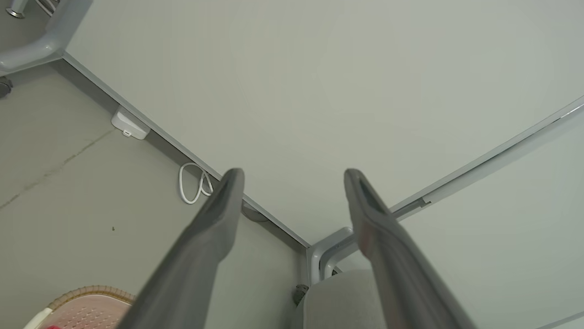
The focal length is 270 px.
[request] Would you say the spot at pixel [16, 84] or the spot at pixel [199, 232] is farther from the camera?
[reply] spot at pixel [16, 84]
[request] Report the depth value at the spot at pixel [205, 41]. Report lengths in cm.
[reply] 62
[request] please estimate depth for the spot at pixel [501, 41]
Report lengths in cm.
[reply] 59
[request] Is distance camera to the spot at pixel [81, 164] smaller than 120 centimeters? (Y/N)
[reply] Y
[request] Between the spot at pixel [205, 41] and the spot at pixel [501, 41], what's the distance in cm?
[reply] 69
